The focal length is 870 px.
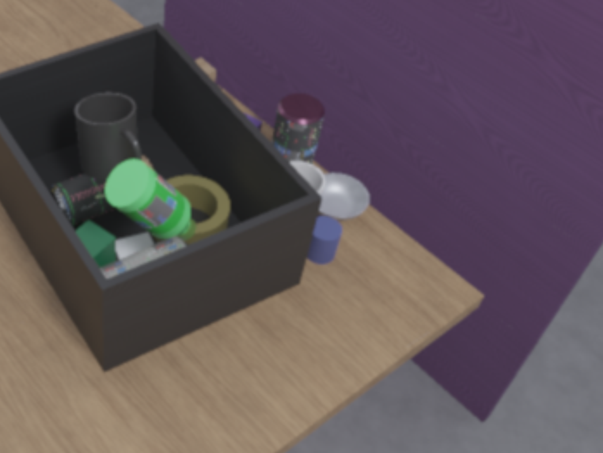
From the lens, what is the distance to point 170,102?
4.303 ft

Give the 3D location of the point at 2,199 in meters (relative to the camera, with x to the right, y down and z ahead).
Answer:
(-0.424, -0.040, 1.195)

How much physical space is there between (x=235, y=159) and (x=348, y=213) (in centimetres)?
19.8

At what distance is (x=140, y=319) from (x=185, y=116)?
1.238 feet

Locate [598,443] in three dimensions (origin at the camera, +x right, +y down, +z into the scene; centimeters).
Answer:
(60.4, 45.3, 196.3)

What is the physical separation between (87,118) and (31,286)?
0.25 metres

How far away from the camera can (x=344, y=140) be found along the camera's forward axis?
184.2 centimetres

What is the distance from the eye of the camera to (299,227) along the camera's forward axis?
1.10 metres

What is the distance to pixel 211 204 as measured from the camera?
4.073ft

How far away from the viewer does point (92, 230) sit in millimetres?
1143

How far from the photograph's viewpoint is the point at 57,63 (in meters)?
1.19

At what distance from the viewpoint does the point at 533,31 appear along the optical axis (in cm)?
142.3

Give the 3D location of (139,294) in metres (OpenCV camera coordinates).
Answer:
(-0.186, 0.078, 0.986)

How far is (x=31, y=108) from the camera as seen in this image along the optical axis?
121.3 cm

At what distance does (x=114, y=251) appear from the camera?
1.16 meters
